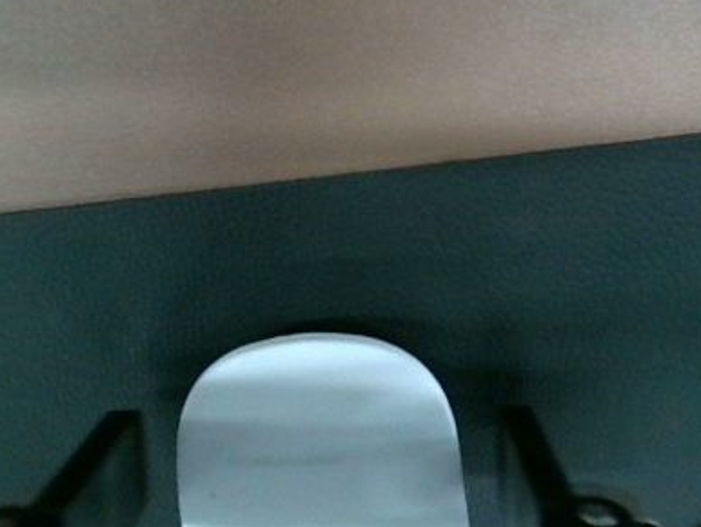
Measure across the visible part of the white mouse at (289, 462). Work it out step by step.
Real size ≈ 6.2 cm
Edge pixels: (177, 462), (462, 462)
Size in the image = 462 − 177 = 285 px
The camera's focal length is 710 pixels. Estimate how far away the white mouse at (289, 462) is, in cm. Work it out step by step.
Depth = focal length × real size / size in the image = 710 × 6.2 / 285 = 15.4 cm
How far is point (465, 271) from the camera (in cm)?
14.7
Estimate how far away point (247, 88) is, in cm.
13.5
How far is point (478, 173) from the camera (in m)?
0.140
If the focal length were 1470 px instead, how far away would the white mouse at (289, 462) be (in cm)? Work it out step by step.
Depth = focal length × real size / size in the image = 1470 × 6.2 / 285 = 32.0 cm
